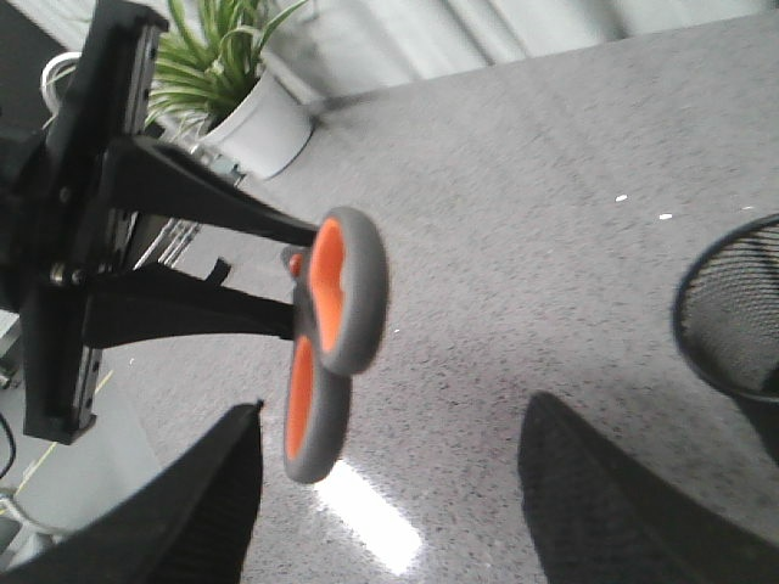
I'd like to know the width of the white container at column 263, row 134. Answer in a sentence. Answer: The white container at column 263, row 134 is approximately 14.8 cm in width.
